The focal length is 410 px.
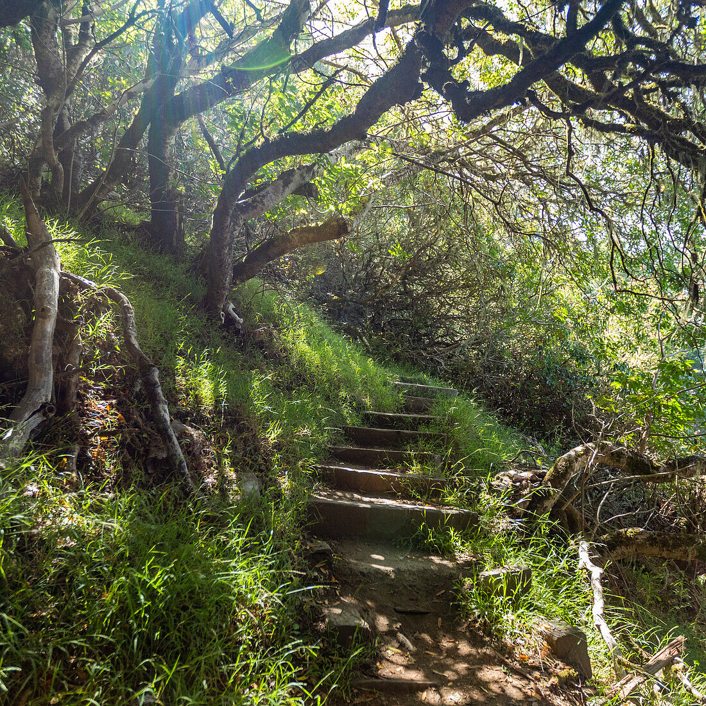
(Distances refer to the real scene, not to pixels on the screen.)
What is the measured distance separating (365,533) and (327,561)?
1.76 feet

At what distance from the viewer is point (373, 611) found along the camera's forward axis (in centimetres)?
259

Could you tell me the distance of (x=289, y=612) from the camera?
2.23 metres

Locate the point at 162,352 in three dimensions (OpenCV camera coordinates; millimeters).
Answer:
(-1618, -8, 3479)

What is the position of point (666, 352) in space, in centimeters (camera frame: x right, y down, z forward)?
(430, 0, 561)

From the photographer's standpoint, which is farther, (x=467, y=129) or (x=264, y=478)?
(x=467, y=129)

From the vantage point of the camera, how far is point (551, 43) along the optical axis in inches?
123

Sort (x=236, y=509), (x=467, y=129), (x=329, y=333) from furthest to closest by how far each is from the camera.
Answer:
(x=329, y=333), (x=467, y=129), (x=236, y=509)

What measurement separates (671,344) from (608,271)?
192cm

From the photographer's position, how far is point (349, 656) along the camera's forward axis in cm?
221

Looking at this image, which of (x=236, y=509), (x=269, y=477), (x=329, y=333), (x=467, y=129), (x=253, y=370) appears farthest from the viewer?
(x=329, y=333)

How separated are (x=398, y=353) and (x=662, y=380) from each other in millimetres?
5303

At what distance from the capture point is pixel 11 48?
495 centimetres

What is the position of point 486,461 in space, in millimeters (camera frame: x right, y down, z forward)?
(1398, 1136, 4273)

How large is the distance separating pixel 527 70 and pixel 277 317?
13.0 ft

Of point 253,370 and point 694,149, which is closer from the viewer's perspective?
point 694,149

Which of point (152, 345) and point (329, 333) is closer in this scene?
point (152, 345)

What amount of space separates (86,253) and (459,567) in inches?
160

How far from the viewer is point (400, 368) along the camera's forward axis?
25.7 ft

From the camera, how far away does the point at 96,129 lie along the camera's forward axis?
5270 mm

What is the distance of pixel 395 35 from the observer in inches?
180

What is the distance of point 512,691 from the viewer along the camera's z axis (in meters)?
2.23

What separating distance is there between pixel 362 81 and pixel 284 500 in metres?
5.33
